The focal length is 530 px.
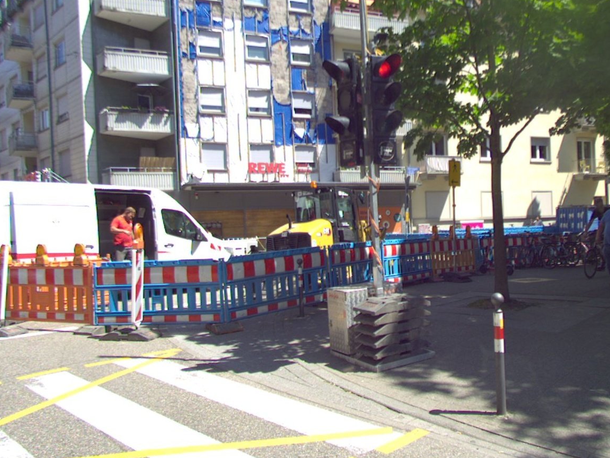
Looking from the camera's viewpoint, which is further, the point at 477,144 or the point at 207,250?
the point at 207,250

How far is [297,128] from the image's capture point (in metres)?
28.0

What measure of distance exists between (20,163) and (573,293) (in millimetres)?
33790

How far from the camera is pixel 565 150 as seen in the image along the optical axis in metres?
33.4

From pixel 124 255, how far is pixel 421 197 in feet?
69.9

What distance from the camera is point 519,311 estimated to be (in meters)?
7.74

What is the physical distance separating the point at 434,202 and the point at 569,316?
2362 cm

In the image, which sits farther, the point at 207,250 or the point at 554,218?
the point at 554,218

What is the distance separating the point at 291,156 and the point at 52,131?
42.4ft

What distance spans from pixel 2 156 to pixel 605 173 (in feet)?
133

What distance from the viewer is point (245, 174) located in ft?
89.1

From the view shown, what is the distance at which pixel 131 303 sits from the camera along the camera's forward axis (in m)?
12.1

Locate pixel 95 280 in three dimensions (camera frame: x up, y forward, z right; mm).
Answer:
(-765, 8341, -3168)

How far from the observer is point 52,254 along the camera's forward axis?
35.7ft

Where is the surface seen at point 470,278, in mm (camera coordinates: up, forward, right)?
(-1158, 12307, 3968)

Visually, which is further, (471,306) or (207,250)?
(207,250)

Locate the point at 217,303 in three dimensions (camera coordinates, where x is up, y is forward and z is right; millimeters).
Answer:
(-1593, 11814, -1909)

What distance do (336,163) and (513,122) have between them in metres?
20.8

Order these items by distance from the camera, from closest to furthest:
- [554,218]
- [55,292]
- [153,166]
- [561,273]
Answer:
[55,292]
[561,273]
[153,166]
[554,218]

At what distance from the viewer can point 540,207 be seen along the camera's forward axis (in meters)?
32.7

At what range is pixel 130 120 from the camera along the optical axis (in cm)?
2582

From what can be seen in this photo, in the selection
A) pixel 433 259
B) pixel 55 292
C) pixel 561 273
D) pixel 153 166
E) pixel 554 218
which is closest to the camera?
pixel 55 292

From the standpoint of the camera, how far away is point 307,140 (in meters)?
28.2
